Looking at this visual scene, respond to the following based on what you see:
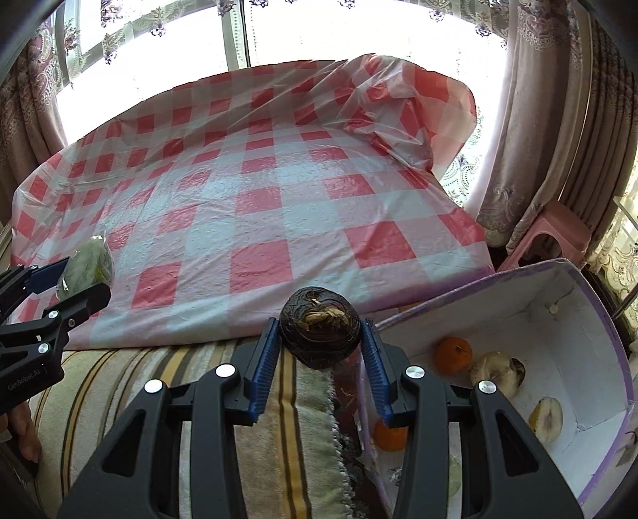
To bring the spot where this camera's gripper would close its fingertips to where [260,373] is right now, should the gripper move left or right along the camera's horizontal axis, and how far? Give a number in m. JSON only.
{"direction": "left", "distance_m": 0.023}

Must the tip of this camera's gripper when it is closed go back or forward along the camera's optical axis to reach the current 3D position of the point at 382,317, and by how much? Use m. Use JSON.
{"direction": "forward", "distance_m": 0.060}

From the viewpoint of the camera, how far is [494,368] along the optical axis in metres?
0.204

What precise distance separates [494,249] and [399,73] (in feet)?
3.535

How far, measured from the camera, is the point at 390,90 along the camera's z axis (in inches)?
11.62

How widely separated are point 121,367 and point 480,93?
1.173 metres

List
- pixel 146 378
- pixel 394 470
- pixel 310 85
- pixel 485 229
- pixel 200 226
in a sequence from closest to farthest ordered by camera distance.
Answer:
pixel 146 378 < pixel 394 470 < pixel 200 226 < pixel 310 85 < pixel 485 229

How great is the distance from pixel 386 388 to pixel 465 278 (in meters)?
0.169

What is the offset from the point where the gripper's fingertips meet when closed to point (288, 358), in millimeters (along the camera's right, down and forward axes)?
(-26, 34, 46)

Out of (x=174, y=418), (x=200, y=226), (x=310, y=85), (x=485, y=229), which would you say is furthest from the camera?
(x=485, y=229)

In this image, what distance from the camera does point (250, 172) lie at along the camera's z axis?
34.6cm

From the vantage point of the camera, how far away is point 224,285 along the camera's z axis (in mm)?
203

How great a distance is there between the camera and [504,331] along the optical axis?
0.262 metres

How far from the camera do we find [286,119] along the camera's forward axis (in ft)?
1.678

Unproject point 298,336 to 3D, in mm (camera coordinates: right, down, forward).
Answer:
(-10, 33, 108)

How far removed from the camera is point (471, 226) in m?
0.234

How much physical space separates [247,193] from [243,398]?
11.04 inches

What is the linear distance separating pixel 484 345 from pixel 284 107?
618mm

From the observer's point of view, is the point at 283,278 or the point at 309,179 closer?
the point at 283,278

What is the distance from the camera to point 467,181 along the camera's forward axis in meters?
0.933

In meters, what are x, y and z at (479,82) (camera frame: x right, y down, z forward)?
(0.598, -0.687, 0.579)

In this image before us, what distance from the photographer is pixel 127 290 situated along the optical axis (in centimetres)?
20.3

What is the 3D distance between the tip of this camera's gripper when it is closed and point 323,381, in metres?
0.070

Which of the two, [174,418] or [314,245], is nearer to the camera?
[174,418]

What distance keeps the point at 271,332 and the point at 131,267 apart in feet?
0.769

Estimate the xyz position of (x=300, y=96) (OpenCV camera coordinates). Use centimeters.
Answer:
(-4.8, -40.2, 48.8)

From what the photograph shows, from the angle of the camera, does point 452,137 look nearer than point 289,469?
No
